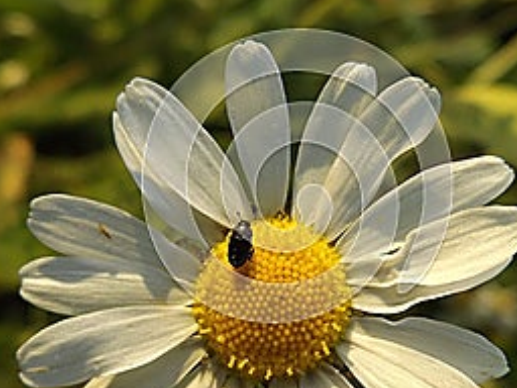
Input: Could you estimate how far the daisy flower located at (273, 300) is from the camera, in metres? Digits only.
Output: 0.15
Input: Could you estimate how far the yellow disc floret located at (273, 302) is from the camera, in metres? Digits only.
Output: 0.15
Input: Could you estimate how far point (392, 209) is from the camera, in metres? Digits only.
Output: 0.15
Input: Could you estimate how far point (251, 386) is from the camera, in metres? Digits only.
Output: 0.15
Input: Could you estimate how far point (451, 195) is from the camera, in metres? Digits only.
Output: 0.15
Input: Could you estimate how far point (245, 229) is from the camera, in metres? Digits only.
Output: 0.15
